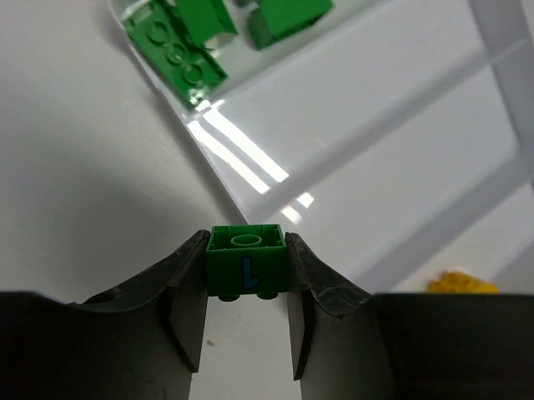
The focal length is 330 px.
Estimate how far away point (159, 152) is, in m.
0.224
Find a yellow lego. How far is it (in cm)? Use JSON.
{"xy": [453, 282], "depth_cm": 29.8}
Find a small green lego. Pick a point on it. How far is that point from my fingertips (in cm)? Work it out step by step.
Where the fingertips would meet: pixel (248, 240), depth ~ 14.9 cm
Small green lego: pixel (186, 66), depth ~ 20.8 cm
Forward = object depth - fingertip depth = 20.8 - 14.9 = 5.9 cm
Right of the fingertips ~ -4.2 cm
Down from the fingertips ~ -10.4 cm
Distance = sqrt(forward**2 + right**2 + down**2) = sqrt(5.9**2 + (-4.2)**2 + (-10.4)**2) = 12.7 cm
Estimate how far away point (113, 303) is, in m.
0.069
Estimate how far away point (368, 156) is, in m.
0.264
